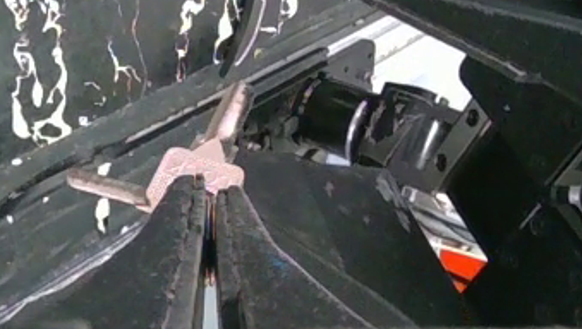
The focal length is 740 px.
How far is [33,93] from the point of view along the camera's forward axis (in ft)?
1.377

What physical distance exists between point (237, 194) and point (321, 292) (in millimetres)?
46

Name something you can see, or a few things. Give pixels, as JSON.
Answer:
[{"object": "key", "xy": [184, 165]}]

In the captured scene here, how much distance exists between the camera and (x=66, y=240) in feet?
1.593

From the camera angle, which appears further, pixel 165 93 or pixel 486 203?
pixel 165 93

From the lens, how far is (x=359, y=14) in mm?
693

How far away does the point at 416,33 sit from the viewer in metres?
0.792

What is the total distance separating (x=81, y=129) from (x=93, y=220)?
71 millimetres

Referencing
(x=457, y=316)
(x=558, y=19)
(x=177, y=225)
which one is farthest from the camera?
(x=457, y=316)

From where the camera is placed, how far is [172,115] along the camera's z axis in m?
0.528

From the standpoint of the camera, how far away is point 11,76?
1.324 ft

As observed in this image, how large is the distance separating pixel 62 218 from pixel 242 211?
38.3 centimetres

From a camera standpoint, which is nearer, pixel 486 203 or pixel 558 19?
pixel 558 19

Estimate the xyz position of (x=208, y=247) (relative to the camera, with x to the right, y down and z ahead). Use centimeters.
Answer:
(-1.5, 1.5, 13.3)

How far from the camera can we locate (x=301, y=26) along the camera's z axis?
0.620 m

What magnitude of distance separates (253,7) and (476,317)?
1.201 ft

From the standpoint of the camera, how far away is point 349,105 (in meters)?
0.615

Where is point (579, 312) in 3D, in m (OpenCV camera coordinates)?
(0.072, 0.037, 0.198)
